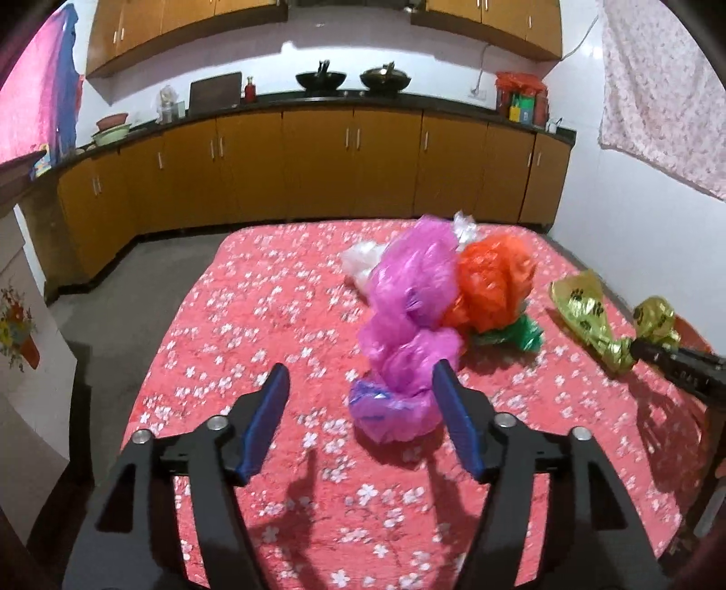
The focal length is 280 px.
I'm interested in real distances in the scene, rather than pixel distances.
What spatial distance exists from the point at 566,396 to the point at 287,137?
1571mm

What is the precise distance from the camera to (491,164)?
58.26 inches

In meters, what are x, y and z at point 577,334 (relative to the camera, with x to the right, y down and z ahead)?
(0.232, 0.042, 0.235)

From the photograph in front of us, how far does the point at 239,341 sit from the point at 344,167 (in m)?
1.432

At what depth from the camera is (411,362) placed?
141 mm

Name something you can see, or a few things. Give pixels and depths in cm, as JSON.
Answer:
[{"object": "orange bag", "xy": [495, 282], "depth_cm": 17.0}, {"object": "crumpled magenta plastic bag", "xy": [409, 327], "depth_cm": 14.9}, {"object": "red flowered cloth", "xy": [272, 318], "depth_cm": 25.2}, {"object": "white bag", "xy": [363, 263], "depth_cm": 25.9}, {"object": "green bag", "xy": [522, 336], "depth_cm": 20.6}]

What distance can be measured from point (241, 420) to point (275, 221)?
5.567 feet

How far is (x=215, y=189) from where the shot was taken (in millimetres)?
1399

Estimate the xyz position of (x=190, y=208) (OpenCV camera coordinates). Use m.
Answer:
(-1.065, -0.538, 1.440)

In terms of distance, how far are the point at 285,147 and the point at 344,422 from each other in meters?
1.515

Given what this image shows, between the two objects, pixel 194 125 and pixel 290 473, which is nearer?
pixel 290 473

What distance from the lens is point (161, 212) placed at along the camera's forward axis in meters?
1.408

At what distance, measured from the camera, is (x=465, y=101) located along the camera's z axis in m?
1.673

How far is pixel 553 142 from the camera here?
136.5 cm

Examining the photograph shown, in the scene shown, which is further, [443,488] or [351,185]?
[351,185]

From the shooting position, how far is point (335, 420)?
173 millimetres

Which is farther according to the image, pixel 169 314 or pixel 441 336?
pixel 169 314

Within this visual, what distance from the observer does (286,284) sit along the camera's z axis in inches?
11.64
